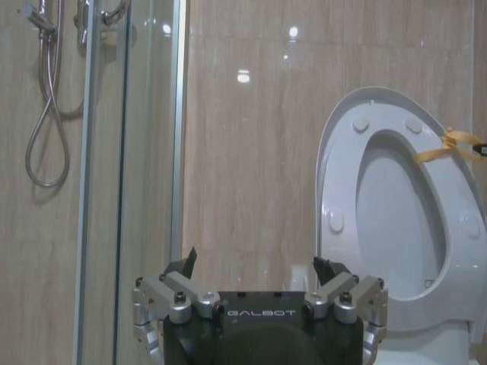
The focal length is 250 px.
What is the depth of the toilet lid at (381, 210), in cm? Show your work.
True span ≈ 37.3 cm
Edge pixels: (316, 210), (481, 210)
Span in the image = 481 - 316 = 165 px
Distance from the camera = focal length × true span / span in the image = 250 × 37.3 / 165 = 56.5 cm
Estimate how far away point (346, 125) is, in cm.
63.6
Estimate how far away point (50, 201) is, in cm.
88.4
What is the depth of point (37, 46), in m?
0.929
